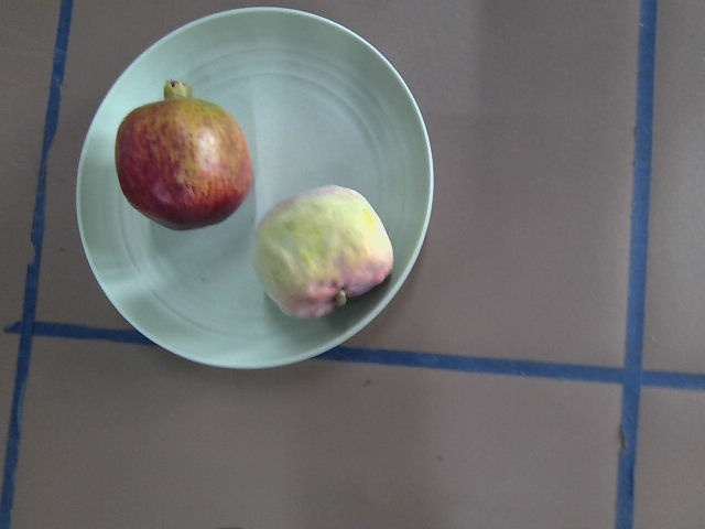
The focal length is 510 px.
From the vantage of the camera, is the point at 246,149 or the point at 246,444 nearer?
the point at 246,149

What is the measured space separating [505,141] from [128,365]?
29.1 cm

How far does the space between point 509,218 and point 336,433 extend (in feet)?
0.58

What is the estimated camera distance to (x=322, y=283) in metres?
0.26

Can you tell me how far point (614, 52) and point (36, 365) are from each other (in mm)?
437

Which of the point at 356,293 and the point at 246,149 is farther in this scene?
the point at 246,149

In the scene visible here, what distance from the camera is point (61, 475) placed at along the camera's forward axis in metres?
0.35

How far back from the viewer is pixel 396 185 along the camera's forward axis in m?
0.32

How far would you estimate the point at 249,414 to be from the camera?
13.20 inches

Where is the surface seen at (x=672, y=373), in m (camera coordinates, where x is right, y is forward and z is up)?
(0.191, 0.305, -0.066)

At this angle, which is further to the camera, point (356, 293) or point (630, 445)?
point (630, 445)

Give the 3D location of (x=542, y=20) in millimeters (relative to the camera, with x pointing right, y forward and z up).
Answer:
(121, 327, 156)

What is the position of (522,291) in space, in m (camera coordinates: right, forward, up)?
(0.105, 0.318, -0.018)

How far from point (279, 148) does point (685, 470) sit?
0.32 meters

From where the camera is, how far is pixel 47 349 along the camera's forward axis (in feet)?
1.16

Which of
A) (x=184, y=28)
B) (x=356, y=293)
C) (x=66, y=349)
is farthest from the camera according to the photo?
(x=66, y=349)

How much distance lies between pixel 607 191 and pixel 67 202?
1.189 feet

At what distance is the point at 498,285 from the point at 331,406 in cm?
13.2

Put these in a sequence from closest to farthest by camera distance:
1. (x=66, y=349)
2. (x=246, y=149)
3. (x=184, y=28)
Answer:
1. (x=246, y=149)
2. (x=184, y=28)
3. (x=66, y=349)

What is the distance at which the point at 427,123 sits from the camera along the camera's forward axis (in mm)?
332

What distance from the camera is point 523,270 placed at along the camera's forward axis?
0.32 metres

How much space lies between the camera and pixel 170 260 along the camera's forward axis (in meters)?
0.34

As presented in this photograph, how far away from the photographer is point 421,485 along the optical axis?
1.046ft
